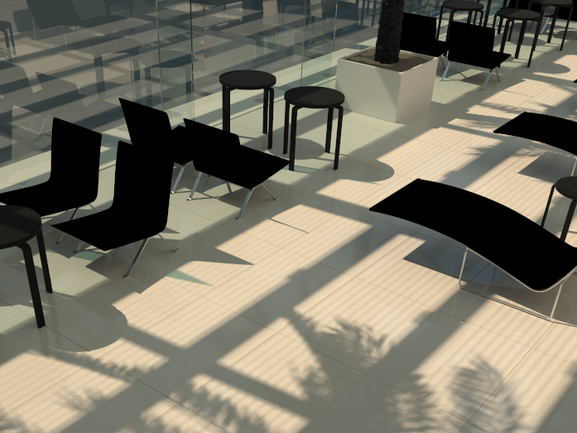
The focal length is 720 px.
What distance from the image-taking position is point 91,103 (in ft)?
26.5

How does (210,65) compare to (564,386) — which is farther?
(210,65)

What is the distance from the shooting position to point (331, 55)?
1073 cm

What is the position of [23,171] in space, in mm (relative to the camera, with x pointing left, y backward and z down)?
(2729, -7548, -456)

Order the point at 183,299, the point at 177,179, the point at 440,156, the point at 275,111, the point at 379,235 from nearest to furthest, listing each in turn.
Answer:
the point at 183,299 < the point at 379,235 < the point at 177,179 < the point at 440,156 < the point at 275,111

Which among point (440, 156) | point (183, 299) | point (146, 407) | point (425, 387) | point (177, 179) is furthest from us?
point (440, 156)

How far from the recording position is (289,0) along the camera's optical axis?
10.4 m

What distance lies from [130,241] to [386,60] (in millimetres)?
5438

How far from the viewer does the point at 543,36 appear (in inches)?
583

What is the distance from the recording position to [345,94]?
10535 millimetres

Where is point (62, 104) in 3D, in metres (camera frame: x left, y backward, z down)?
(2.35, -7.75, -1.14)

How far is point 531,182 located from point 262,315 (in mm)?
4173

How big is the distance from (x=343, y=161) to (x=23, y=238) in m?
4.53

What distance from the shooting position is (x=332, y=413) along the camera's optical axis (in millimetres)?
4835

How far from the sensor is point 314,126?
9.97 meters

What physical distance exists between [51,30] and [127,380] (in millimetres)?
3963

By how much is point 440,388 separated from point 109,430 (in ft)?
7.76

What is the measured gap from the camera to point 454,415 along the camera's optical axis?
4.88 m

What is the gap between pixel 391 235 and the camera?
726 centimetres

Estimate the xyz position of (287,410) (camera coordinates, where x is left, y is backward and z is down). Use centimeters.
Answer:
(0, -485, 132)

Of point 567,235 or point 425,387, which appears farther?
point 567,235

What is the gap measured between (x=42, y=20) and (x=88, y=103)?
990 mm

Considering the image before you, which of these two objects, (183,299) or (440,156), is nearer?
(183,299)
